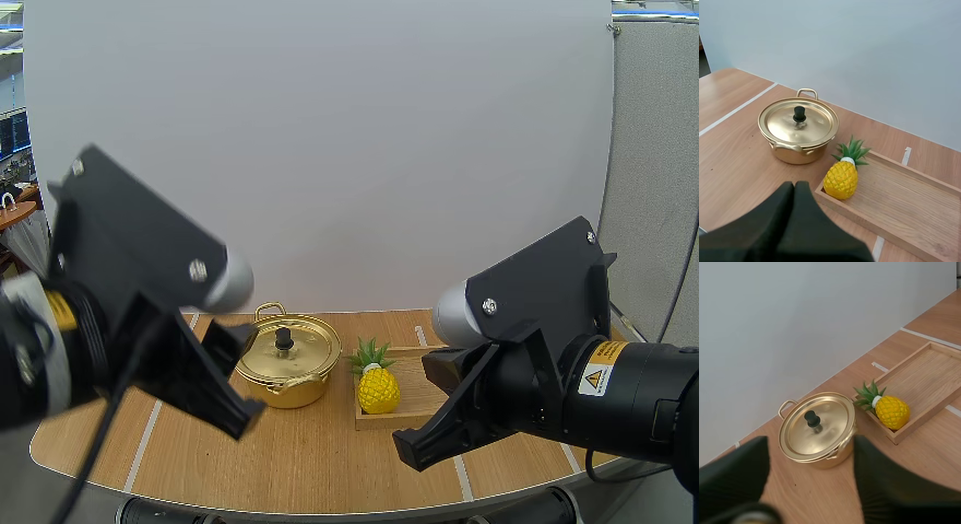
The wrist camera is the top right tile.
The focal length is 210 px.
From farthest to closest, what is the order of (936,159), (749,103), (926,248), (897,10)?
(749,103) → (936,159) → (897,10) → (926,248)

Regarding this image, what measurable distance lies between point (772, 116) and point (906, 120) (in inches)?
13.51

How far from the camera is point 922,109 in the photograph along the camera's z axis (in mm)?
528

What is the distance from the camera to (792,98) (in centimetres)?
50.5

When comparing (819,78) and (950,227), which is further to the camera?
(819,78)

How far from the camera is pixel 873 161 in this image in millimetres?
470

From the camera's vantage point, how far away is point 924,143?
0.554 meters

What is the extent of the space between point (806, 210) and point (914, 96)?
0.499 m

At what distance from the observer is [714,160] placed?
431mm

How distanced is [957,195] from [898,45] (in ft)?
1.101

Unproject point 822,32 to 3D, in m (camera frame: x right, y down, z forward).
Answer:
(-0.018, -0.246, 0.530)

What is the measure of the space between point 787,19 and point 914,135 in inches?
17.99

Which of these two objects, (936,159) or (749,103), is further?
(749,103)

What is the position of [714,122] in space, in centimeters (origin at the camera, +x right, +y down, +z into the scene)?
(-29.4, -2.3, 51.9)

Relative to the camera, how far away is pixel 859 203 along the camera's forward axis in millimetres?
388

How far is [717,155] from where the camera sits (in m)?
0.440

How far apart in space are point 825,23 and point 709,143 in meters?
0.393

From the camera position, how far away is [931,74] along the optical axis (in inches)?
18.67

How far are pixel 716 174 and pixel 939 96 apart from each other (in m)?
0.510

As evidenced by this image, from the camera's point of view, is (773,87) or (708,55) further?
(708,55)

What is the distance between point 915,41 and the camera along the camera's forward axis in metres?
0.452

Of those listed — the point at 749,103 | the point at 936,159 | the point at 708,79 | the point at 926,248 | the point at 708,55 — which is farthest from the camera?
the point at 708,55

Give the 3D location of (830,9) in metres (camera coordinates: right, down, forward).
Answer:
(0.000, -0.283, 0.490)
